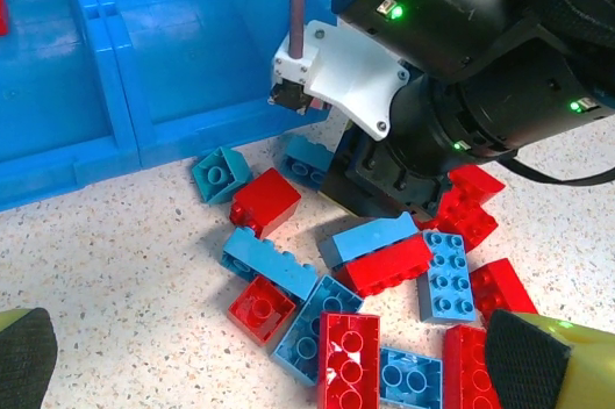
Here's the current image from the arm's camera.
Q1. Measure the gap from the fingertips to the red lego @ column 350, row 337. Report lengths in cm. Return JSON.
A1. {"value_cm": 19.0}

